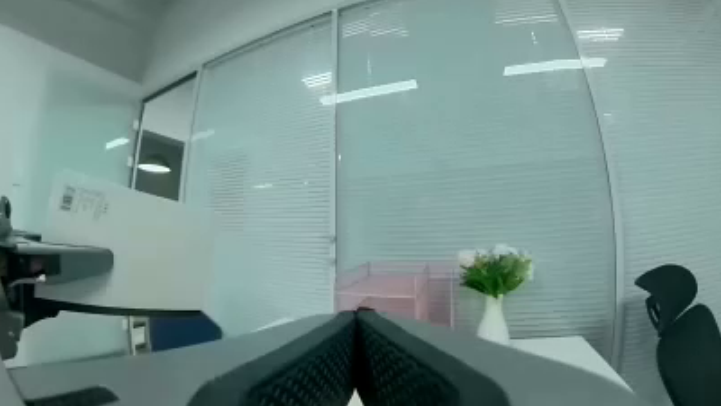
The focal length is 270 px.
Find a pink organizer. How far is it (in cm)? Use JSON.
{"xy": [417, 291], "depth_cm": 77.0}
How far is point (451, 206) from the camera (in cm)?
98.1
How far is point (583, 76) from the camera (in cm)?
88.4
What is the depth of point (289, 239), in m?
1.222
